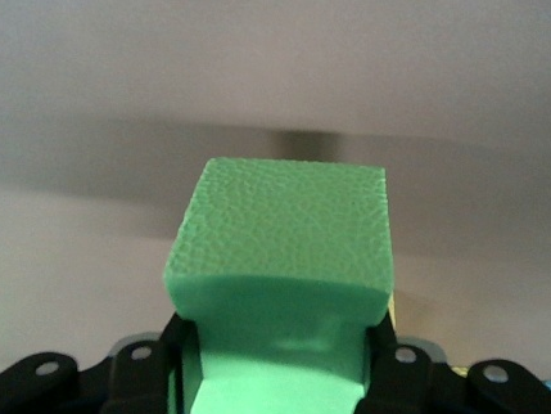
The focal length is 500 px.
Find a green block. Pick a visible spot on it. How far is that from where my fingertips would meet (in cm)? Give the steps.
Where the fingertips would meet: pixel (286, 327), depth: about 16.4 cm
Green block: pixel (280, 268), depth: about 12.9 cm
Forward = object depth - fingertip depth = 12.9 - 16.4 = -3.5 cm
Right of the fingertips: about 0.1 cm
Down from the fingertips: about -2.9 cm
Straight-line distance = sqrt(forward^2 + right^2 + down^2) = sqrt((-3.5)^2 + 0.1^2 + (-2.9)^2) = 4.5 cm
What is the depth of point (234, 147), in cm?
20.9
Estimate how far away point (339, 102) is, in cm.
19.6
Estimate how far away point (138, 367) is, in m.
0.110
